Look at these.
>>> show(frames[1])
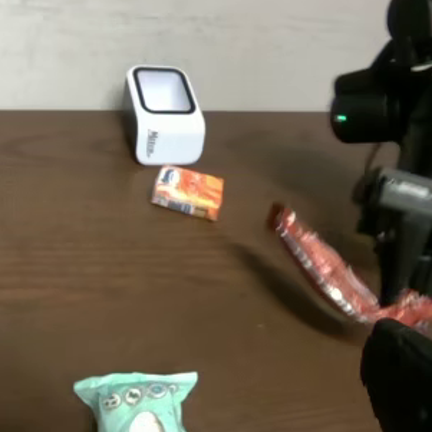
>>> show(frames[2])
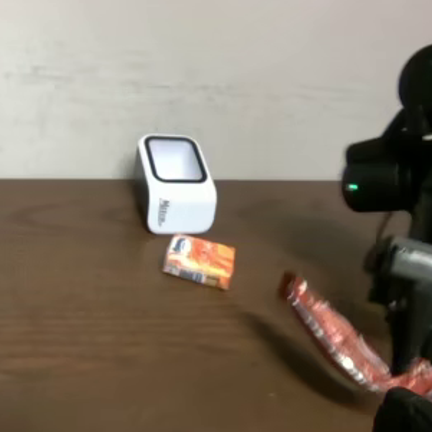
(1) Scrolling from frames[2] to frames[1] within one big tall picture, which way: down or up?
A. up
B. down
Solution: B.
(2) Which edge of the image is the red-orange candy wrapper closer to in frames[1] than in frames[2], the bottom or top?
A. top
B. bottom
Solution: A.
